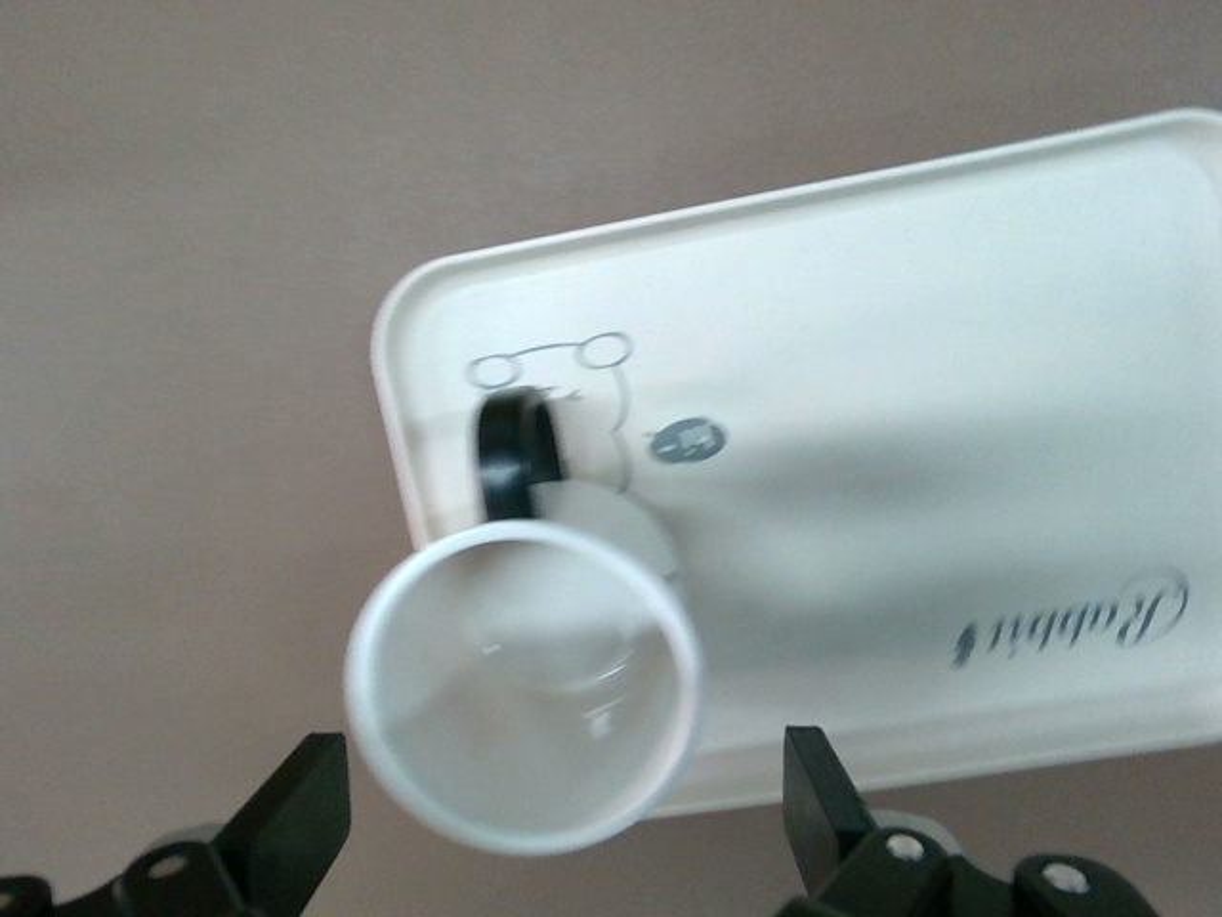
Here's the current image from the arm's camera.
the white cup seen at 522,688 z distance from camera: 26.2 centimeters
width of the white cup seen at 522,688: 10.1 centimeters
